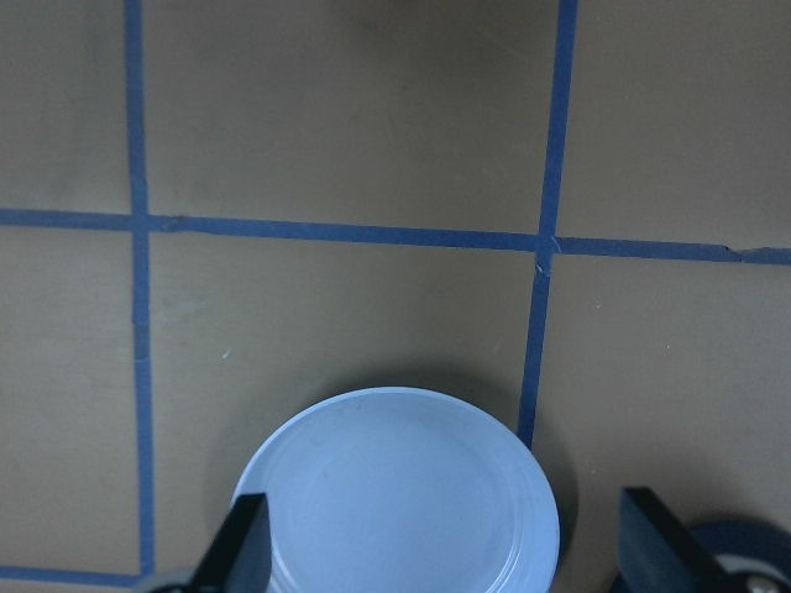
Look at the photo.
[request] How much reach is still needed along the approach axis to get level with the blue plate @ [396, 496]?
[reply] About 19.4cm along the axis.
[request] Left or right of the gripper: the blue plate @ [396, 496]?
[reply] Looks like left.
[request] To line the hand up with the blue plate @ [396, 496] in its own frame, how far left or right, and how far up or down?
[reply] It's 1.4cm left and 9.0cm down.
